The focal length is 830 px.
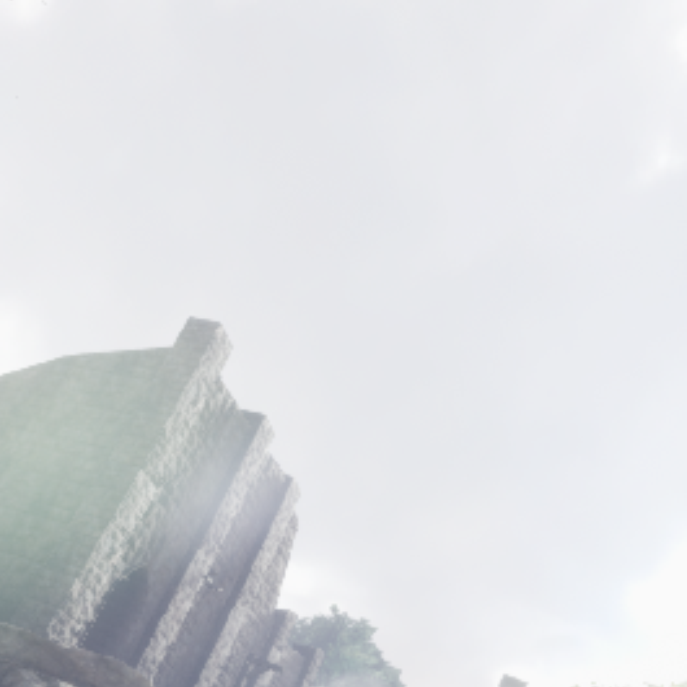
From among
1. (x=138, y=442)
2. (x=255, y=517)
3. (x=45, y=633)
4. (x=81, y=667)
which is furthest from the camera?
(x=255, y=517)

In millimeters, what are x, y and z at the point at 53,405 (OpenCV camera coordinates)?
(-9969, 2349, 28795)

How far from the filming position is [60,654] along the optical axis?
62.6ft

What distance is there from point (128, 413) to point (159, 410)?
131 cm

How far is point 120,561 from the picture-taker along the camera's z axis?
2576 cm

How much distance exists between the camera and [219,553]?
1228 inches

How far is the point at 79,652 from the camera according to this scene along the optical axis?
760 inches

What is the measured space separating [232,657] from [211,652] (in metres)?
2.64

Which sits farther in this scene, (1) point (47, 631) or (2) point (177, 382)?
(2) point (177, 382)

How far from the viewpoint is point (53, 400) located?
29.0 metres

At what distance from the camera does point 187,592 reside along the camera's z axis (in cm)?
2879

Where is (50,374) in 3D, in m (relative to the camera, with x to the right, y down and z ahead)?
(-10.33, 1.34, 29.82)

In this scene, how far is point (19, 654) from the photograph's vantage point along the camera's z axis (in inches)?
736

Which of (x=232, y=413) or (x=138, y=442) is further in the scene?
(x=232, y=413)

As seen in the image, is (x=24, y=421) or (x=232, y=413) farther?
(x=232, y=413)

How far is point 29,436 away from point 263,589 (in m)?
12.4

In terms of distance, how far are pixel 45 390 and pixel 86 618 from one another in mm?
8610

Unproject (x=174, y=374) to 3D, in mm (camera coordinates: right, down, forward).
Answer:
(-5612, 1257, 28018)

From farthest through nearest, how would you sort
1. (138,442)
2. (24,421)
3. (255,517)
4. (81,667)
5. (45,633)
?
(255,517), (24,421), (138,442), (45,633), (81,667)

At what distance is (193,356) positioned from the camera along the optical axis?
93.1 feet

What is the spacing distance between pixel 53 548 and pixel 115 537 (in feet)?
6.12

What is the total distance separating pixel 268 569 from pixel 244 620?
2.53 metres

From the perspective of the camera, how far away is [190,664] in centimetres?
3014
